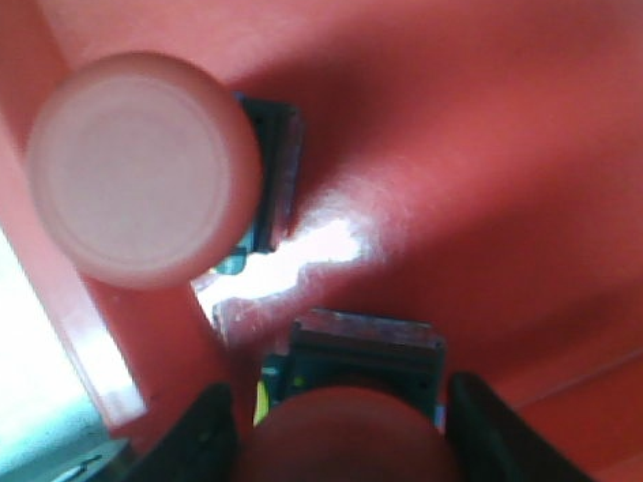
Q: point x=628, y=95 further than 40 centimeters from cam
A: no
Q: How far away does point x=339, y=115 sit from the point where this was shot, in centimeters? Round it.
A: 17
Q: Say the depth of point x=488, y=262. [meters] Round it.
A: 0.17
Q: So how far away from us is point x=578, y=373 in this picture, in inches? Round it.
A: 7
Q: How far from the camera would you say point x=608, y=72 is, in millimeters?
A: 166
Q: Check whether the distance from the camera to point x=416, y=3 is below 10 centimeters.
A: no
